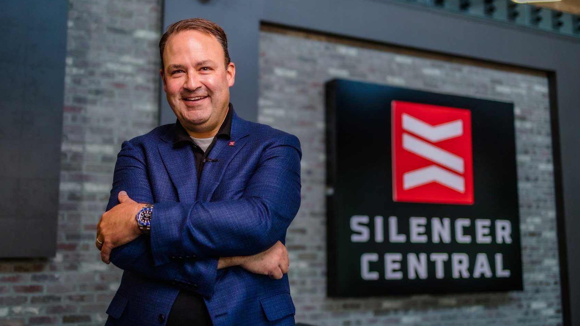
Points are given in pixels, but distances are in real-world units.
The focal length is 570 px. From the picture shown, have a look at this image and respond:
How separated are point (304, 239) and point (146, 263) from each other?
3060mm

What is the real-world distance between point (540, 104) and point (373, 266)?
268cm

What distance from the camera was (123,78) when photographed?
3.96 meters

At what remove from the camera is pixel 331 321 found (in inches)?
174

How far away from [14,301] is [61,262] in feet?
1.11

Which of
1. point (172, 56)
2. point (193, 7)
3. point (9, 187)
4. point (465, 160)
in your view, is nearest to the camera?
point (172, 56)

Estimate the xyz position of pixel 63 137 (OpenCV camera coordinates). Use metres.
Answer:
(-1.48, -0.17, 3.74)

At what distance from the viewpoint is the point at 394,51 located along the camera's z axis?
503cm

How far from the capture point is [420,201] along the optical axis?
15.7 feet

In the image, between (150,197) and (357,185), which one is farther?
(357,185)

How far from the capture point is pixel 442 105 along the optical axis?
4985 millimetres

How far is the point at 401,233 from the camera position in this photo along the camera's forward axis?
4.67 metres

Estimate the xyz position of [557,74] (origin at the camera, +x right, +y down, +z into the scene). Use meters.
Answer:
(2.70, -0.90, 5.78)

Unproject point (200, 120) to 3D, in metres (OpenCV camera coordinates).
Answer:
(-0.24, -0.11, 1.54)

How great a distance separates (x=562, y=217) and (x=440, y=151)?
5.36ft

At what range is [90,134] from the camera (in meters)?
3.81

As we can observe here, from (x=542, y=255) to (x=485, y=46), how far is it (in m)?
2.07

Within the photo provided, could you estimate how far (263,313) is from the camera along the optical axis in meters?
1.44

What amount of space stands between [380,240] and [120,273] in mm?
2003

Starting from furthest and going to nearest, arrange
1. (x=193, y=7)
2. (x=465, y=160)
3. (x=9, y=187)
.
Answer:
(x=465, y=160) → (x=193, y=7) → (x=9, y=187)

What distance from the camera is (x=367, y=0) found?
4843 mm

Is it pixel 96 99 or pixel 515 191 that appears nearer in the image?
pixel 96 99

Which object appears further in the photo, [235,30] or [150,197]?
[235,30]
